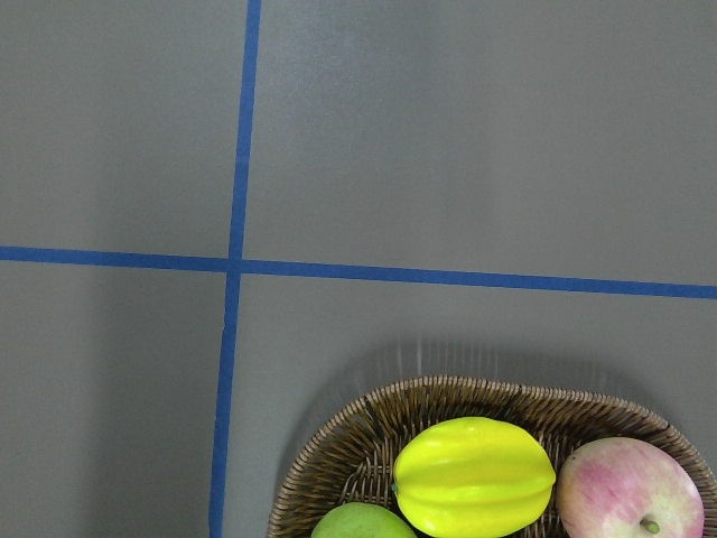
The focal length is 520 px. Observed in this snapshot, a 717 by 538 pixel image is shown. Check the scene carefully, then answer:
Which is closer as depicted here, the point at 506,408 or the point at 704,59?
the point at 506,408

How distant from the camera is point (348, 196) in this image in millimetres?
388

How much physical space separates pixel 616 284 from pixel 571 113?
0.138 metres

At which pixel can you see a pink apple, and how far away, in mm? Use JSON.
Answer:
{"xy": [627, 493], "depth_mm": 301}

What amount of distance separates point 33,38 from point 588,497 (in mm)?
488

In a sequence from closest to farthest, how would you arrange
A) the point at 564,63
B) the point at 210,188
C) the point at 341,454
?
the point at 341,454 < the point at 210,188 < the point at 564,63

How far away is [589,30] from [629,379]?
0.907 ft

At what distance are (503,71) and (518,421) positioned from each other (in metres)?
0.266

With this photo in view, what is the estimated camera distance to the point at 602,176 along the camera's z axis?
40.5 cm

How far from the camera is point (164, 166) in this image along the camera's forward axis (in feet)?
1.242

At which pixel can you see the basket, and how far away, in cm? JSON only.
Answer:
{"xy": [359, 443], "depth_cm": 36.1}

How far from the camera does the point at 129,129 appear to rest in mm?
379

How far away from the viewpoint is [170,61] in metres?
0.385

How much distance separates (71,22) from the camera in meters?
0.381

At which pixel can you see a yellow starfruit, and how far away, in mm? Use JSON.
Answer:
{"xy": [473, 476], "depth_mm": 319}

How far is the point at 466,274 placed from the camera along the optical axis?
39.1 centimetres

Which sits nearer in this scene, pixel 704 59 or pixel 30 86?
pixel 30 86

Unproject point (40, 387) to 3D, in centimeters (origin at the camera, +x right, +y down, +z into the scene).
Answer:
(-22.2, 8.4, 36.1)

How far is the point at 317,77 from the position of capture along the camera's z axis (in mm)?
392

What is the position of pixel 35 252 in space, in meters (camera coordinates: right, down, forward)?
(-0.230, -0.010, 0.367)
